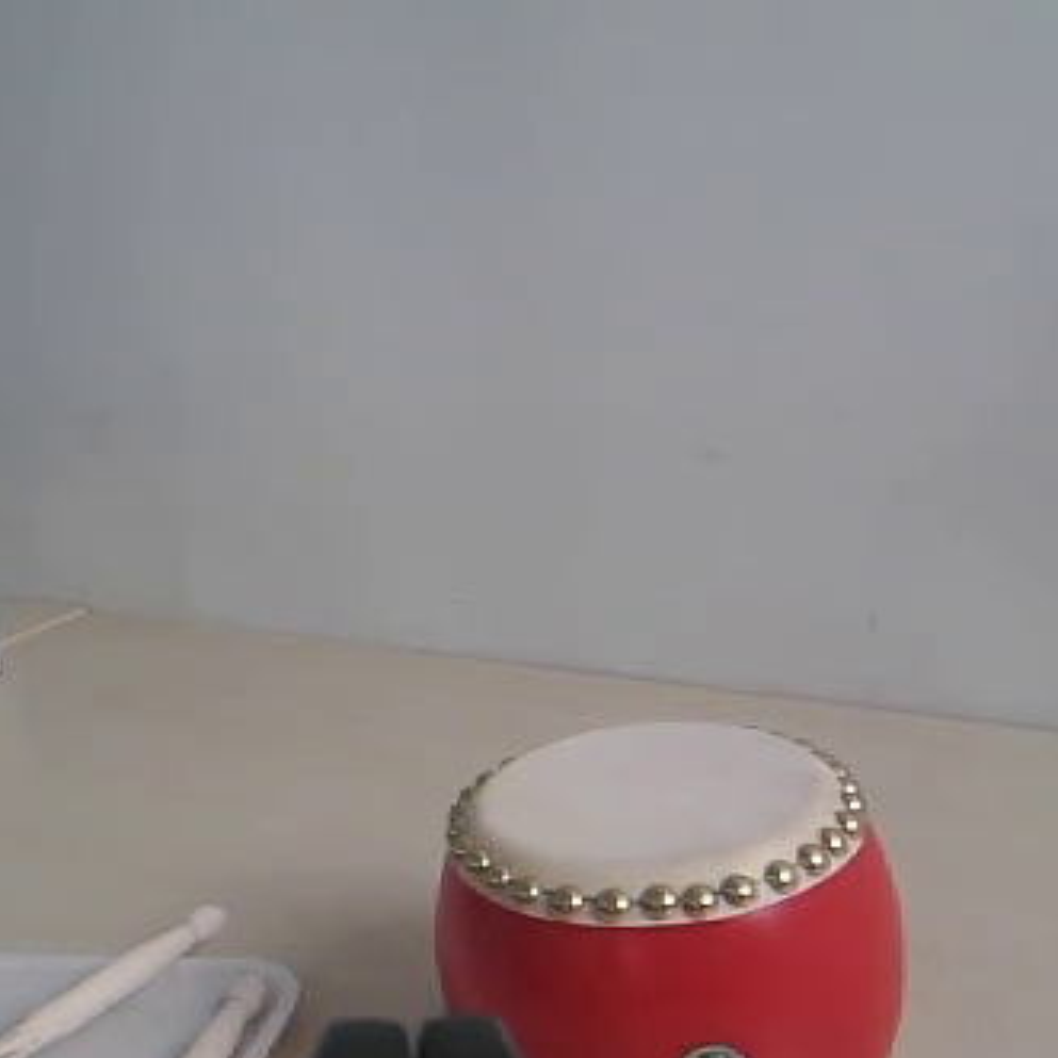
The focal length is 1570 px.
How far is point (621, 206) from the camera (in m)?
0.728
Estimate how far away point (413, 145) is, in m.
0.790
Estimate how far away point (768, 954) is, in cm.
41.3
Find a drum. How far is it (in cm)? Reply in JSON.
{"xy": [666, 906], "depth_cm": 41.1}
